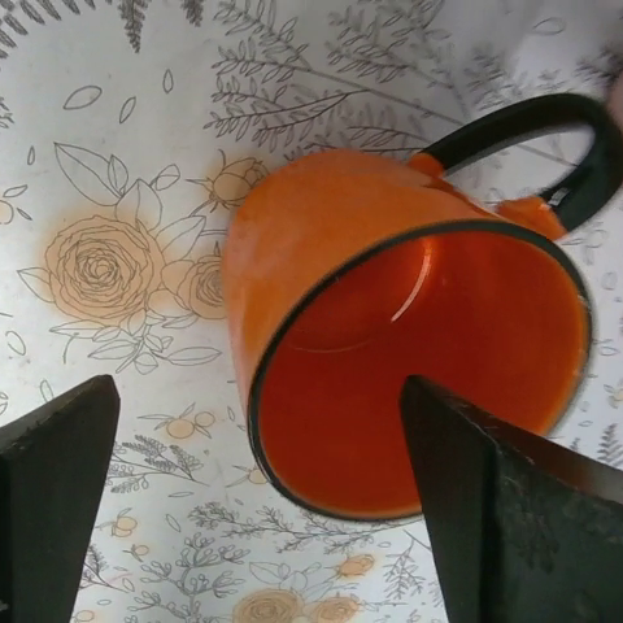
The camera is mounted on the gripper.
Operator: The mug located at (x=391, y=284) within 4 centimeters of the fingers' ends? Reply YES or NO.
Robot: NO
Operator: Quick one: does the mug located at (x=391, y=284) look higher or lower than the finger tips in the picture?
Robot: higher
